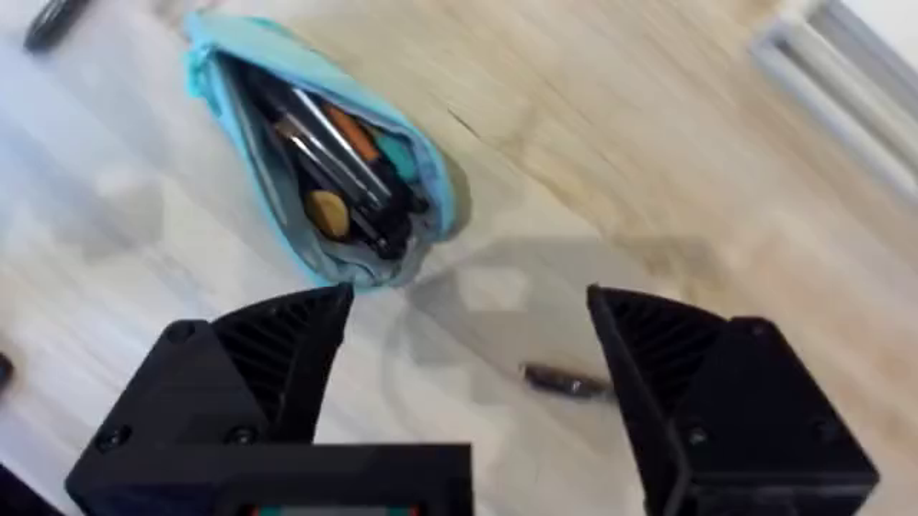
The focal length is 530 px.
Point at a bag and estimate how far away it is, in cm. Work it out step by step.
Position in the image: (231, 37)
Edges: (251, 177), (379, 97)
Size in pixels = √((379 − 251)² + (177 − 97)²) = 151 px
Real size ≈ 10.0 cm
Distance = focal length × real size ÷ size in pixels = 530 × 10.0 ÷ 151 = 35.1 cm
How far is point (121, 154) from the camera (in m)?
0.427
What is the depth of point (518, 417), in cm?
42.5
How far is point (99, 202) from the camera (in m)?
0.429
